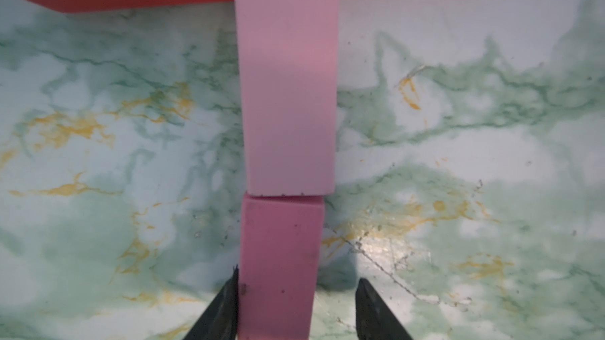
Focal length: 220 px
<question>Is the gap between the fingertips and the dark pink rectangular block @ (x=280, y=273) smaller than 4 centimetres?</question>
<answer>yes</answer>
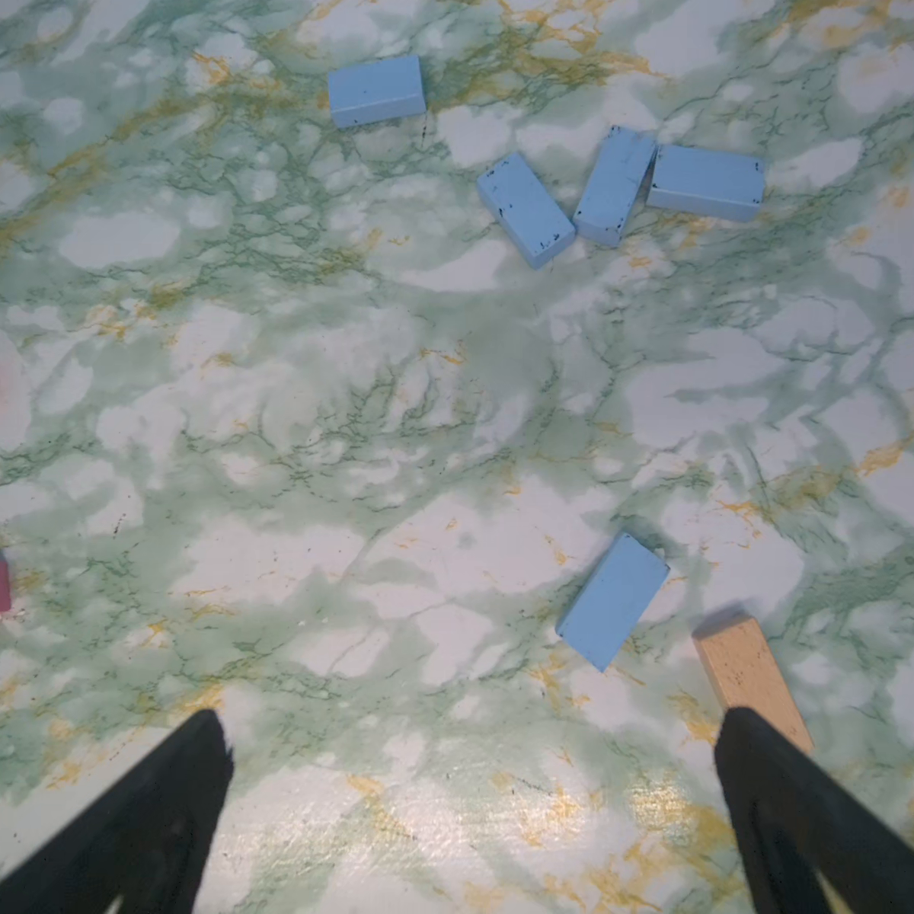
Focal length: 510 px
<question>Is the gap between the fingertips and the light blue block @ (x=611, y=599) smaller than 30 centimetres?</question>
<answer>yes</answer>
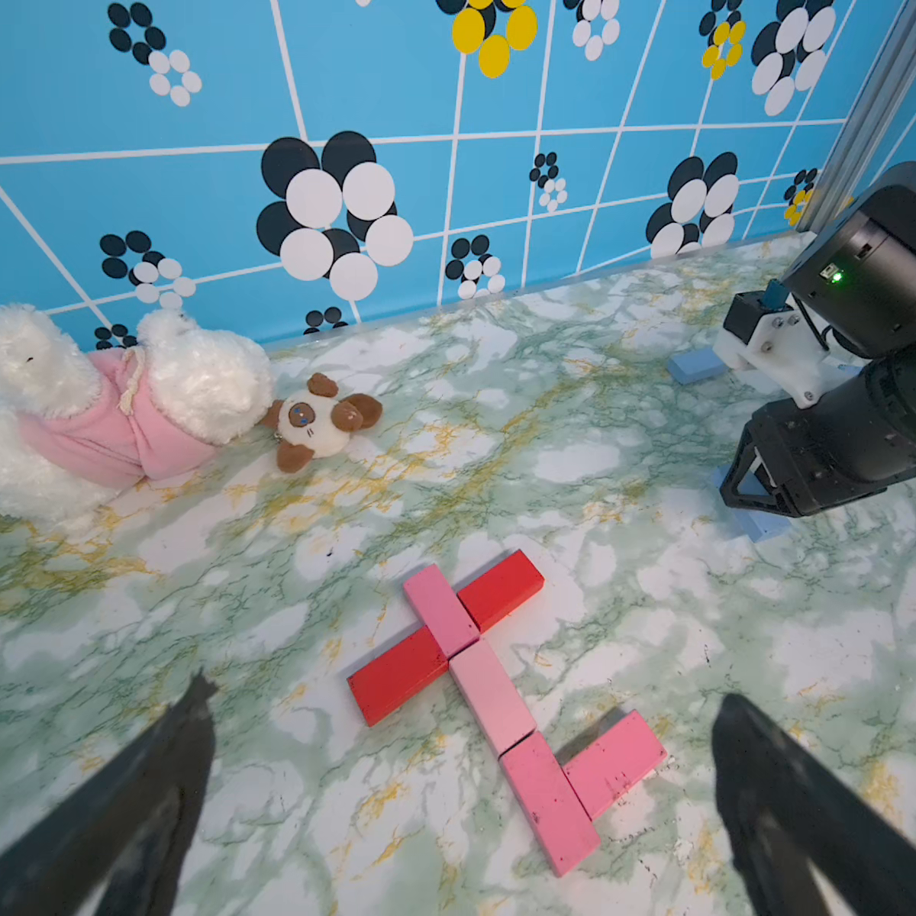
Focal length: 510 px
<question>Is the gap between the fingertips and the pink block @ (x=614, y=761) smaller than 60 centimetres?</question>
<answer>yes</answer>
